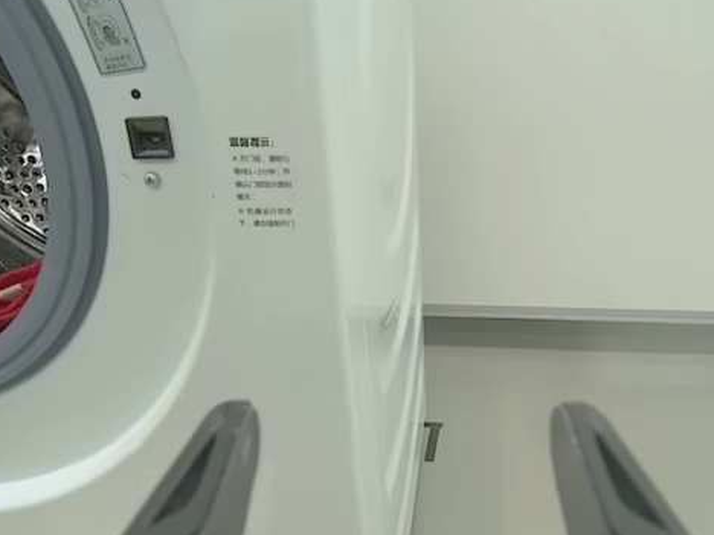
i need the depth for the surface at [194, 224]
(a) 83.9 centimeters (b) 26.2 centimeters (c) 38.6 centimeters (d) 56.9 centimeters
c
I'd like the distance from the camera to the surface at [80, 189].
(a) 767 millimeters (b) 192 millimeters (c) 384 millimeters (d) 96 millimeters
c
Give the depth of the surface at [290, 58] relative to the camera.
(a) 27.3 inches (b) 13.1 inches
b
